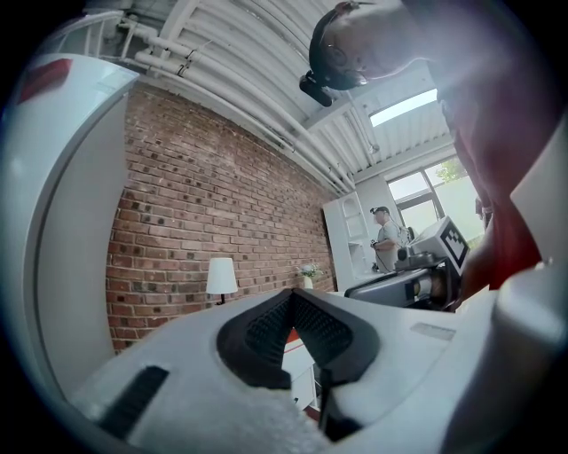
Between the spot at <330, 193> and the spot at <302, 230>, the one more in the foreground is the spot at <302, 230>.
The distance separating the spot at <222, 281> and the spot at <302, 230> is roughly 1.1 m.
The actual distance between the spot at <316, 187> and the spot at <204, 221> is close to 2.0 m.
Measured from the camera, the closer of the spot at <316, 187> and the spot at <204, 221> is the spot at <204, 221>.
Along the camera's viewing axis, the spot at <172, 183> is 0.7 m out.
